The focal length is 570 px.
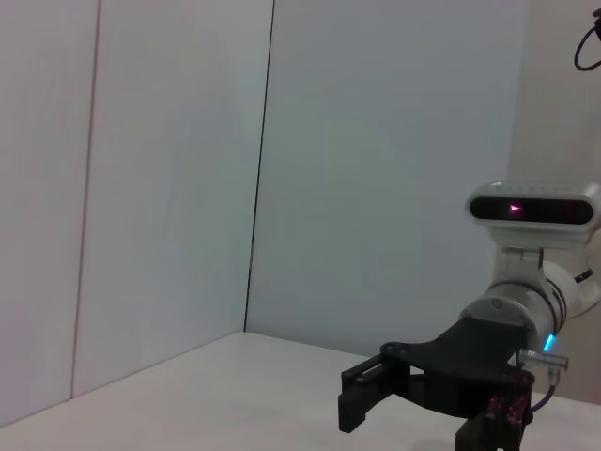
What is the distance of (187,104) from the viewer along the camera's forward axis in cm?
72.0

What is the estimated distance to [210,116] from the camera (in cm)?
77.6

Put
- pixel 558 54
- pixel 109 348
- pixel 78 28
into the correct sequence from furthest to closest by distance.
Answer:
pixel 558 54
pixel 109 348
pixel 78 28

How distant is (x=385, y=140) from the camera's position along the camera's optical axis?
87.1 centimetres

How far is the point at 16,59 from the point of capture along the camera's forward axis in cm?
48.1

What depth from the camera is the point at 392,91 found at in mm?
865

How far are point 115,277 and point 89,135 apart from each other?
0.531 ft

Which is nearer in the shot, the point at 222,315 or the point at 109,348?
the point at 109,348

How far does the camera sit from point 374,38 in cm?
87.0

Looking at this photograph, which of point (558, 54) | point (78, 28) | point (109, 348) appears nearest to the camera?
point (78, 28)

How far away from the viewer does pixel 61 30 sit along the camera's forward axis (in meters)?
0.522

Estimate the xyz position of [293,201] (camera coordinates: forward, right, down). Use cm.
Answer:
(92.0, -0.1, -4.3)

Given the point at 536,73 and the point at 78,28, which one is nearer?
the point at 78,28

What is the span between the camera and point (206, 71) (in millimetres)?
750

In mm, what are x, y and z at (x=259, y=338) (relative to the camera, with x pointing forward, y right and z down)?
(929, -56, 180)

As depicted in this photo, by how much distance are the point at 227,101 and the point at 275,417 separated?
1.423 ft

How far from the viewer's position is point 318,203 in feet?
2.980

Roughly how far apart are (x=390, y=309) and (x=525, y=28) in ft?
1.483

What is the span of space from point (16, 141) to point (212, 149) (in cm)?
32.4

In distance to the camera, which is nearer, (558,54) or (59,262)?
(59,262)

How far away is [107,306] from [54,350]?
0.255ft

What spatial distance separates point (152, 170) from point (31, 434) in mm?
304

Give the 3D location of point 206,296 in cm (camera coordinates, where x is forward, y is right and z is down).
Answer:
(82.9, -12.8, 9.9)
